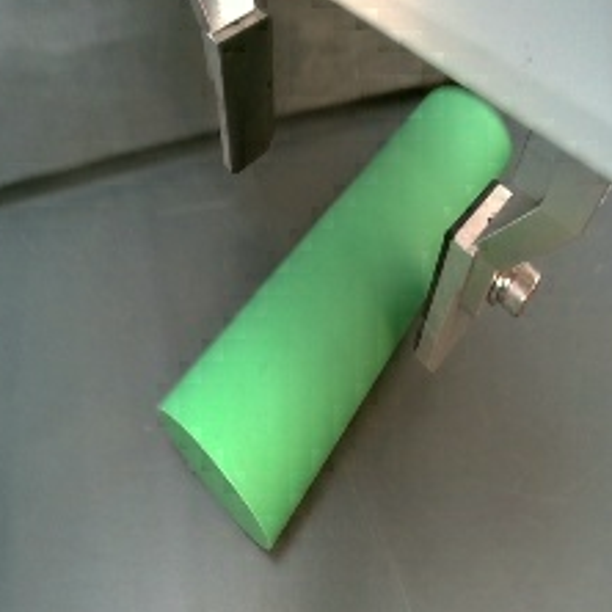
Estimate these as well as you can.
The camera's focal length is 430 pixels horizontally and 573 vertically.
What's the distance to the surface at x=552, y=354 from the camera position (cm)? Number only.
15.3
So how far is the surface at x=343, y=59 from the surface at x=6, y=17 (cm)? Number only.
14.3
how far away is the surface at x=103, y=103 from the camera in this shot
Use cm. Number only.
18.6
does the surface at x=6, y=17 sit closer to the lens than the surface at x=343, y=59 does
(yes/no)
yes
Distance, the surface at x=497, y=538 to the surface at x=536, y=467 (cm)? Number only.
2.3
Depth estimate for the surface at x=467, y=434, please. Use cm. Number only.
13.8
